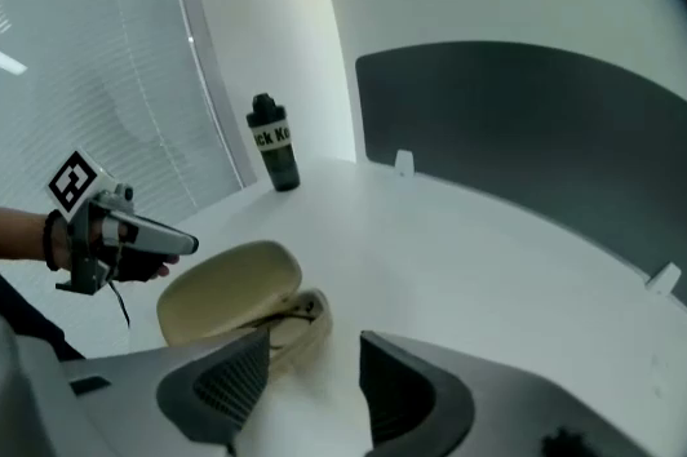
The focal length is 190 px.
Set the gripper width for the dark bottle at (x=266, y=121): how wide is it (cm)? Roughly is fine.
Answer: 7
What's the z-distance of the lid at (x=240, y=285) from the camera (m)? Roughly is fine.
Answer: 0.21
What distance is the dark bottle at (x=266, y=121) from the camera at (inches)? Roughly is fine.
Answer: 14
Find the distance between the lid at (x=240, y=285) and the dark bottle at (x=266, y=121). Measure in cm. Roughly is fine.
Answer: 31
